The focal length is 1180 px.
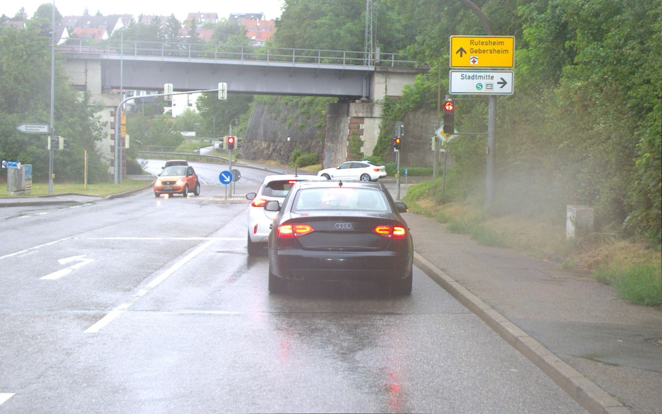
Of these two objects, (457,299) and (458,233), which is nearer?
(457,299)

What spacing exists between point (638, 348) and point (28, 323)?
5.51 m

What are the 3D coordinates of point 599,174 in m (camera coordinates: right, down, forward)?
(4.75, -0.49, 20.74)

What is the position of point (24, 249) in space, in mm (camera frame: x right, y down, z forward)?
(-5204, 801, 20184)

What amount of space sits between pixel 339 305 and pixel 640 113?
729 centimetres

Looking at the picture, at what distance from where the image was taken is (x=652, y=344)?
973cm

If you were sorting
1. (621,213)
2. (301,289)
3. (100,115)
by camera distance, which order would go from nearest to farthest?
1. (301,289)
2. (621,213)
3. (100,115)

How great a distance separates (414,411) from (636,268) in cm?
938

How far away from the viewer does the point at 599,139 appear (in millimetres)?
21094

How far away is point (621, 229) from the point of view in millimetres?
19048

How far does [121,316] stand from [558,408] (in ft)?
17.8

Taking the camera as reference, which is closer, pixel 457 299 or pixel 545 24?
pixel 457 299

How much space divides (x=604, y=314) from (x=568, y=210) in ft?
35.1

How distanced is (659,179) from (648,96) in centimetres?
187

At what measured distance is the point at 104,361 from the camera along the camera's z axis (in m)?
9.05

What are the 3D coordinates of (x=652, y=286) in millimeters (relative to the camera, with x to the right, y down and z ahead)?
(3699, 951, 13517)

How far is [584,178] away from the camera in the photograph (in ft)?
70.6

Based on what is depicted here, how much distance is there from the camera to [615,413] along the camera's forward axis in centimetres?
697

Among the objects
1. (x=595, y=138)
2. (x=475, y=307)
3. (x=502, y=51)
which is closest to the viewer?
(x=475, y=307)

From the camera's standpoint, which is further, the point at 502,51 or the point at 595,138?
the point at 502,51

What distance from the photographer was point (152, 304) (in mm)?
12711

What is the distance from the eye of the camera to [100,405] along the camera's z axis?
24.6 feet

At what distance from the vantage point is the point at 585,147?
2199cm
